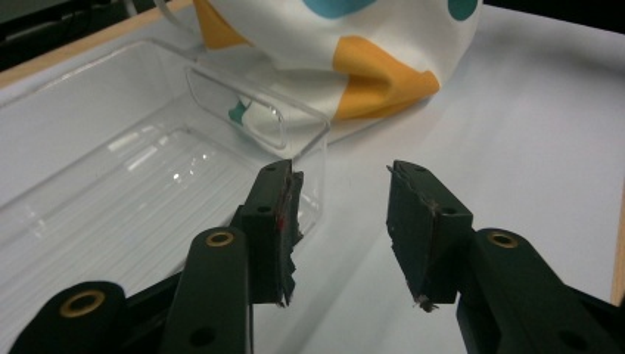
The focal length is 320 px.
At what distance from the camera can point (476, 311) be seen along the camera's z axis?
0.222 ft

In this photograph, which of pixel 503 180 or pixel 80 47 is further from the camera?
pixel 80 47

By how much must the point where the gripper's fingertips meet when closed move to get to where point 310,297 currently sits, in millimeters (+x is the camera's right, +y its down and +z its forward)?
(-11, 60, 68)

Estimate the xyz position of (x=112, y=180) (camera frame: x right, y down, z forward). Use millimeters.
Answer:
(-148, 2, 235)

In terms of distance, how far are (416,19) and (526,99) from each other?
0.485 feet

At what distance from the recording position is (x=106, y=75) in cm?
21.0

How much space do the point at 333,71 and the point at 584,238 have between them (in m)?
0.196

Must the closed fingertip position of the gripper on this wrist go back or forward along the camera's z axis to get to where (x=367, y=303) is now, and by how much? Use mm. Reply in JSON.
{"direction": "forward", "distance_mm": 65}

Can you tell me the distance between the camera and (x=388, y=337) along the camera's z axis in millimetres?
168

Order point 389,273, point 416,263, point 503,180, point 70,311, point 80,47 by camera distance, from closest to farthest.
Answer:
1. point 70,311
2. point 416,263
3. point 389,273
4. point 503,180
5. point 80,47

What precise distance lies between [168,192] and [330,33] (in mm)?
157

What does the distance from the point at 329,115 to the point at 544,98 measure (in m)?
0.220

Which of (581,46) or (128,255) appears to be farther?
(581,46)

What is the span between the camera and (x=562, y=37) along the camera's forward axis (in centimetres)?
37.2

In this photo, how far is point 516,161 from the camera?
24.7 cm

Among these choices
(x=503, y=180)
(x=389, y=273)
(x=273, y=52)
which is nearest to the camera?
(x=389, y=273)

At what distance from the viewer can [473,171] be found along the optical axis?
240 mm

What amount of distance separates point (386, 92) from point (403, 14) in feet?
0.184

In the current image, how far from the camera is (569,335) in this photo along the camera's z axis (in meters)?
0.049

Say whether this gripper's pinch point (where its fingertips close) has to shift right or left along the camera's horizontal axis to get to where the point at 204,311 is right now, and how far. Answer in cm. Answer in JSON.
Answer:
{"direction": "left", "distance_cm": 2.8}

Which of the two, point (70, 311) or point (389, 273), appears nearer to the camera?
point (70, 311)

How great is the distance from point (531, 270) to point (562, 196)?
21.3 centimetres

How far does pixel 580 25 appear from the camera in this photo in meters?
0.393

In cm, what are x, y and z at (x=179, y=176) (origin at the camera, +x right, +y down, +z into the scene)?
(-9.9, -0.1, 23.8)

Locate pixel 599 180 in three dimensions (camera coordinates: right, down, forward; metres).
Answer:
(0.213, 0.002, 0.236)

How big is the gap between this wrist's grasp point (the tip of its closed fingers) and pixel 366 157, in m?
0.142

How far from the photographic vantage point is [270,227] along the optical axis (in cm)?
7.5
